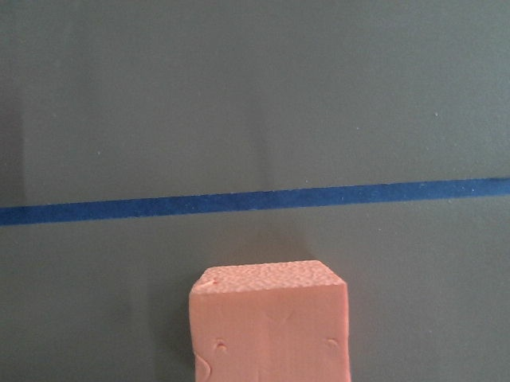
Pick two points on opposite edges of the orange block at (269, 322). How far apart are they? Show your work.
Physical span ≈ 5.8 cm
Endpoints: (190, 325), (348, 320)
Span in the image = sqrt((348 - 190)^2 + (325 - 320)^2) = 158 px
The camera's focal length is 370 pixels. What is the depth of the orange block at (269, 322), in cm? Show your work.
Depth = focal length * physical span / span in the image = 370 * 5.8 / 158 = 13.6 cm
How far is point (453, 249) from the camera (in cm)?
19.4
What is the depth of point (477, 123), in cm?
19.7
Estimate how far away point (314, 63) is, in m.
0.20
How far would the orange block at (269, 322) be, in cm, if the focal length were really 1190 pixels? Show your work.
Depth = focal length * physical span / span in the image = 1190 * 5.8 / 158 = 43.7 cm
